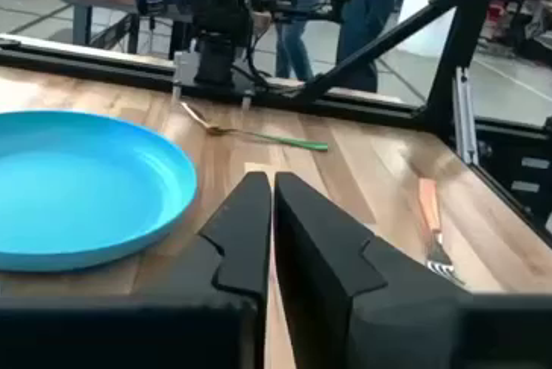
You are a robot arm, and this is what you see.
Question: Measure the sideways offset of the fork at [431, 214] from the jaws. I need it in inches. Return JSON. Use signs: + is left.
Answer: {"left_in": -7.5}

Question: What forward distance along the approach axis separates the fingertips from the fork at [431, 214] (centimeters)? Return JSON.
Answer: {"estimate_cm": 34.2}

